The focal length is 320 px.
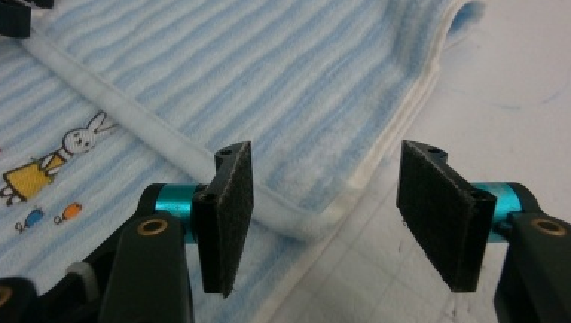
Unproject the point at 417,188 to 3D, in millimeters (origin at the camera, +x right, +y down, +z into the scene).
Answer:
(37, 8, 90)

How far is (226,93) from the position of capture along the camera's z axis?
0.588ft

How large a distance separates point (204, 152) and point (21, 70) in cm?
14.5

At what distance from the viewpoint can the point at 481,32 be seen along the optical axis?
0.197 m

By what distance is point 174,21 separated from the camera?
0.732 feet

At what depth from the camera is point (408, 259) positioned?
12.5cm

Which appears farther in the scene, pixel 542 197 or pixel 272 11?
pixel 272 11

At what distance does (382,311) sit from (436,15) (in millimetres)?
150

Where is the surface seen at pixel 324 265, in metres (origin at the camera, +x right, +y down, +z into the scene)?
(0.015, 0.040, 0.126)

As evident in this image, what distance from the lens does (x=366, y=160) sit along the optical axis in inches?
5.93

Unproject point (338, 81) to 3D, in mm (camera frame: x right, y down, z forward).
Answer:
(30, -45, 181)

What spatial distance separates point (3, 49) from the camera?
0.216 m

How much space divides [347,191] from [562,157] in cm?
10.1

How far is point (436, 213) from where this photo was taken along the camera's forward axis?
0.080m

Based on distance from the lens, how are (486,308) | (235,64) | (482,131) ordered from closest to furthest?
(486,308) → (482,131) → (235,64)

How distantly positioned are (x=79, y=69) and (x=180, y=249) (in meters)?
0.187

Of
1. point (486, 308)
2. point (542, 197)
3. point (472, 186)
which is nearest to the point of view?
point (472, 186)

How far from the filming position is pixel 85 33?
0.221 meters

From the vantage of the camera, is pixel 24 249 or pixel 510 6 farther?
pixel 510 6

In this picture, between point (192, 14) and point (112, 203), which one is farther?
point (192, 14)

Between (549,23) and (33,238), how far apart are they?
0.996 feet

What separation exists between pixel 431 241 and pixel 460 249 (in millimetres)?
13

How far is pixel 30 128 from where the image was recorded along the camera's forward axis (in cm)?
17.4
